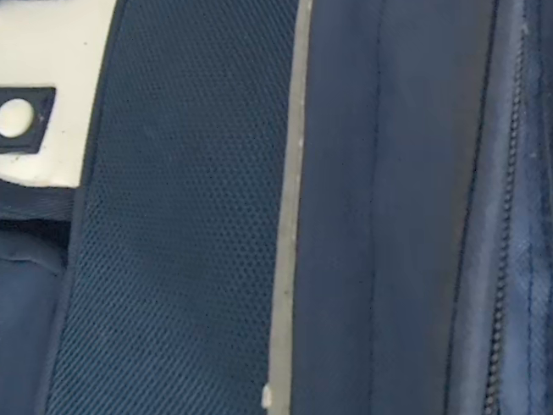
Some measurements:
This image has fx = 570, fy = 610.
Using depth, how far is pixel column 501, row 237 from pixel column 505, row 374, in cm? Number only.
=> 2.3
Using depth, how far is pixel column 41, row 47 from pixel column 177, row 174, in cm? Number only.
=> 14.5
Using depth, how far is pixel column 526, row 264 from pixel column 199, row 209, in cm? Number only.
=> 9.6
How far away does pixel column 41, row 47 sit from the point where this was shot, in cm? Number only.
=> 28.9
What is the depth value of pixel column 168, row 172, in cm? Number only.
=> 18.0
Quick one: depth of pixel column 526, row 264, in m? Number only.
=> 0.093
